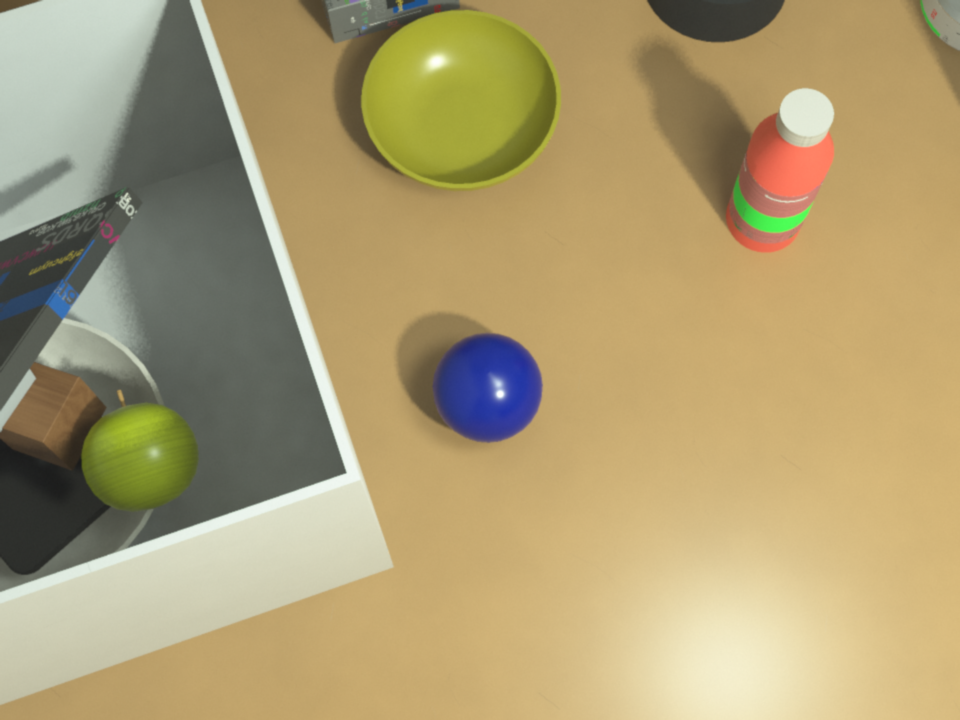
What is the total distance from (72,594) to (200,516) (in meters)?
0.206

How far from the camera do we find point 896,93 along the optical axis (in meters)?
0.990

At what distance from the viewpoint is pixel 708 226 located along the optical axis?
961mm

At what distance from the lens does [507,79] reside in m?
0.989

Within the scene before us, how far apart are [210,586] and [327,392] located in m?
0.148

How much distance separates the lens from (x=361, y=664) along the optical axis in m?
0.875

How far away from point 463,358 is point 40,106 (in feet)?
0.931

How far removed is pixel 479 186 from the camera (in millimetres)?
933

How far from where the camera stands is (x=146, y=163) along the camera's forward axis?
947 millimetres

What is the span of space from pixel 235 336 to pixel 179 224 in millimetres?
88

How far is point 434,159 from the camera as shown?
0.975 meters

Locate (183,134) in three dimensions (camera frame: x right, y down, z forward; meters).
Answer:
(-0.187, -0.142, 0.930)

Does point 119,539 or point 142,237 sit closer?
point 119,539

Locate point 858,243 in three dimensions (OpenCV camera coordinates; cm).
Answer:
(24.6, -7.6, 95.6)

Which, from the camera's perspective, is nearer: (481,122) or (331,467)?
(331,467)

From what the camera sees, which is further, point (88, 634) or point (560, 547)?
point (560, 547)

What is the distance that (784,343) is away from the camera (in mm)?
935

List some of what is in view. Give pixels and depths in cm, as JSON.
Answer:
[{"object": "bottle", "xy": [782, 172], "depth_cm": 85.4}, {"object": "block", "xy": [53, 417], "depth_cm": 81.4}]
